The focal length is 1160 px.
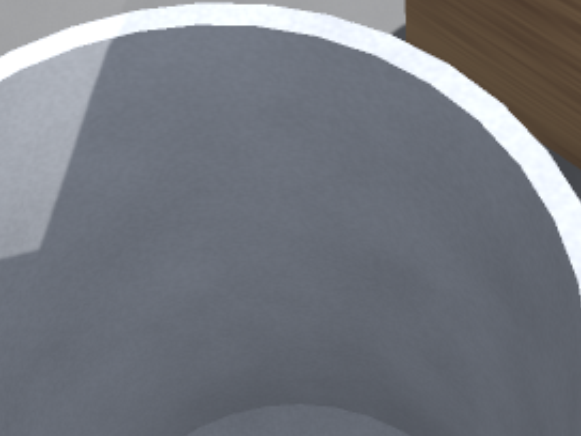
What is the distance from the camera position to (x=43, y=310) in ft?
0.518

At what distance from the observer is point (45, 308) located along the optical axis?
15.8 cm

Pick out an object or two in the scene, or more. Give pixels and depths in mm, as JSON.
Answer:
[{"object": "mug", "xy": [182, 428], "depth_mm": 212}]

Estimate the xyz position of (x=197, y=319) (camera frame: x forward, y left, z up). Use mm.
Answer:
(182, 15, -16)

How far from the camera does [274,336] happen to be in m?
0.191

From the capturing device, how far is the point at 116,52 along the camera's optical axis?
0.419ft

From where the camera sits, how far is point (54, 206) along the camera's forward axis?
0.474 feet

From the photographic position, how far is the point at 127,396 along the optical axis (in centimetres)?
19.0

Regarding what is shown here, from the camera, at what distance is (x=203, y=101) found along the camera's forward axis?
0.136m

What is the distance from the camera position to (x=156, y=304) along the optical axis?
17.4 centimetres
